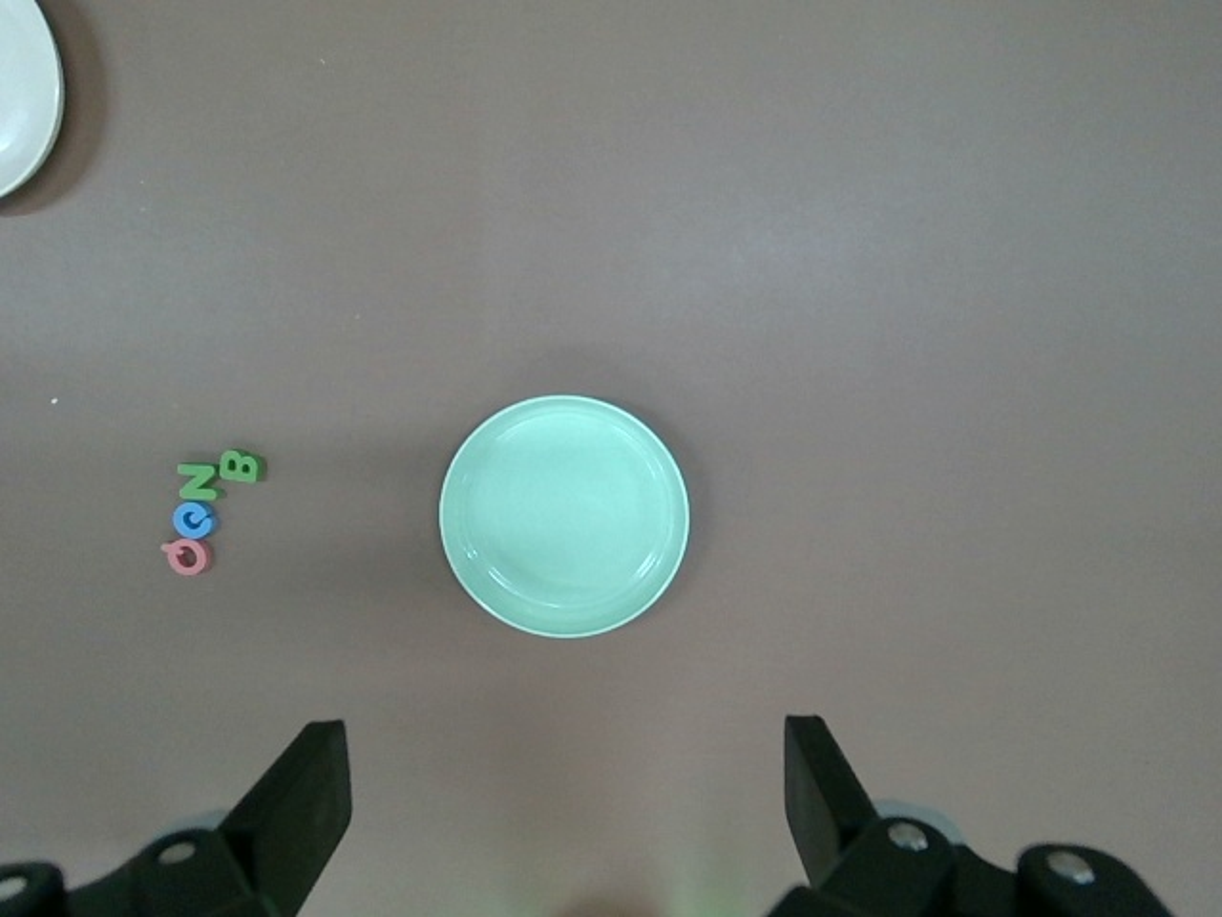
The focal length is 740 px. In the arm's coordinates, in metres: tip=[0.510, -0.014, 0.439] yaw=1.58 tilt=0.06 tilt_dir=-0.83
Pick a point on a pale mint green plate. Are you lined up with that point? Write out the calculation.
Pale mint green plate: pixel (562, 495)
Where the gripper would land: (621, 450)
Offset right in the image ≈ -0.049 m
Offset up in the image ≈ -0.038 m
Image right, in the arm's axes = (cos(yaw), sin(yaw)) = (cos(1.58), sin(1.58)) = (-0.009, 1.000)
Image up, in the arm's axes = (-sin(yaw), cos(yaw)) = (-1.000, -0.009)
Move = offset right · image right + offset up · image up = -0.049 · (-0.009, 1.000) + (-0.038) · (-1.000, -0.009) = (0.038, -0.049) m
Goal = tip + move = (0.510, -0.014) + (0.038, -0.049) = (0.548, -0.063) m
Distance to move = √(0.038² + (-0.049)²) = 0.062 m
Lined up (within 0.02 m)? 0.062 ≥ 0.02, so no
